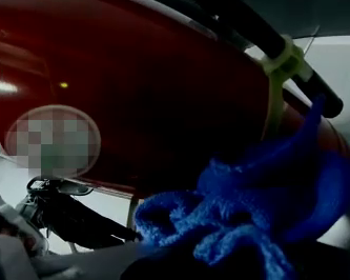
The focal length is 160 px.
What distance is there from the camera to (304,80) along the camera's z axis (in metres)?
0.07

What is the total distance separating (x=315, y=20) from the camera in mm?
173

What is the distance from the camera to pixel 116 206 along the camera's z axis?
119.38 inches

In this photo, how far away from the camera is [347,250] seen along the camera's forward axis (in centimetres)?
7.6

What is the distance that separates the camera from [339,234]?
9.2cm

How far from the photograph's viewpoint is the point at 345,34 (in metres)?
0.14

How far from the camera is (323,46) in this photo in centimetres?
18.6

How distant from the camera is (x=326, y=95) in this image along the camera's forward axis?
7.5cm
